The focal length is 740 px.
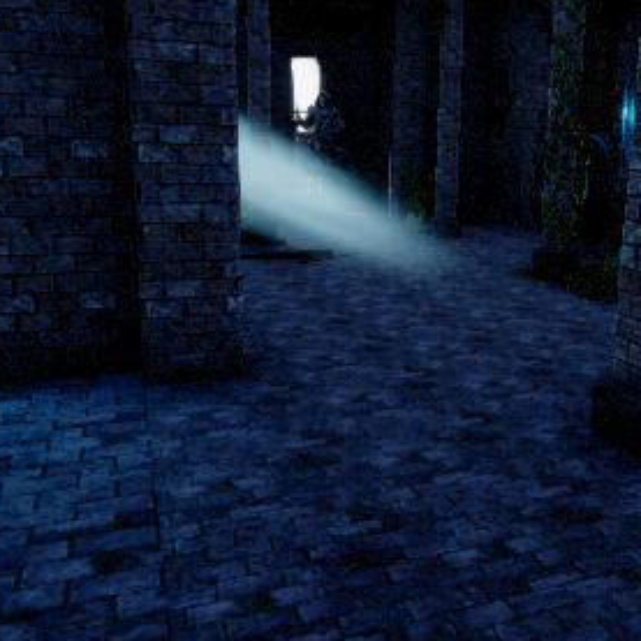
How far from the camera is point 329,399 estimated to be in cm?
752

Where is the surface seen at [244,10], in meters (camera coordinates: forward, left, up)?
(17.65, 1.64, 7.28)

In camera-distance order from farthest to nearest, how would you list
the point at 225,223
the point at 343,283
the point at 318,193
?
the point at 318,193 → the point at 343,283 → the point at 225,223

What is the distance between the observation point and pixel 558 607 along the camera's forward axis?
4038 mm

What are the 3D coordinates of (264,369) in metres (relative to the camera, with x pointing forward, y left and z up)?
(8.55, 0.54, -0.52)

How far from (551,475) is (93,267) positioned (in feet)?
16.8

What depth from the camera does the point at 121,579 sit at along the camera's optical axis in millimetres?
4648

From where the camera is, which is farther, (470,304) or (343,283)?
(343,283)

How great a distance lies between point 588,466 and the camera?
227 inches

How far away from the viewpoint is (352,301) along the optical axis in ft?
39.3

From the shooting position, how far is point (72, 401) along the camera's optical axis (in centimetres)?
772

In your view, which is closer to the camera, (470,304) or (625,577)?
(625,577)

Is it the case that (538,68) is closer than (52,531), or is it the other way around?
(52,531)

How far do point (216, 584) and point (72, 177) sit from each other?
192 inches

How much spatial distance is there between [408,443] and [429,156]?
1893cm

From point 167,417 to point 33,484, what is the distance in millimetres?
1446

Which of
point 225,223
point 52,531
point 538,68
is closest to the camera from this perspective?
point 52,531

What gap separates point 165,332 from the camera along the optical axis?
7.99 meters

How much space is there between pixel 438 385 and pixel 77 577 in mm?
4167

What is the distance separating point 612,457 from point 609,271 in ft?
29.0

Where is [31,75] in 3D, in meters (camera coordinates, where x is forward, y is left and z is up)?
(7.64, 2.67, 2.37)

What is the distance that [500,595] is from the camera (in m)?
4.19

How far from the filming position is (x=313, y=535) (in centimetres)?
497
